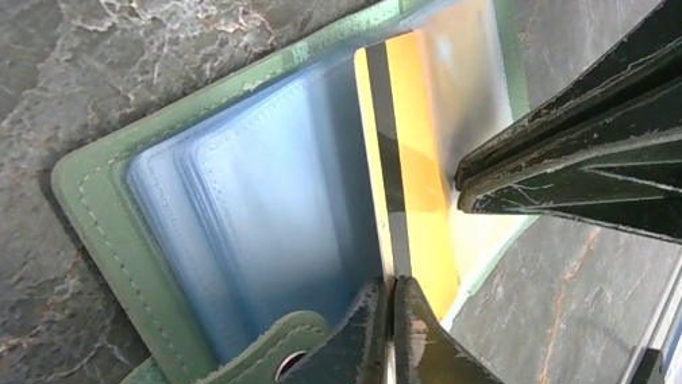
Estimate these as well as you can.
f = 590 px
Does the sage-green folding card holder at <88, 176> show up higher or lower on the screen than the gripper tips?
higher
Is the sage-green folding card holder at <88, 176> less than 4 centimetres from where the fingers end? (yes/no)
no
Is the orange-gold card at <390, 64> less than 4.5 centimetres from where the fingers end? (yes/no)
no
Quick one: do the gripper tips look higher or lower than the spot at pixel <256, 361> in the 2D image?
higher
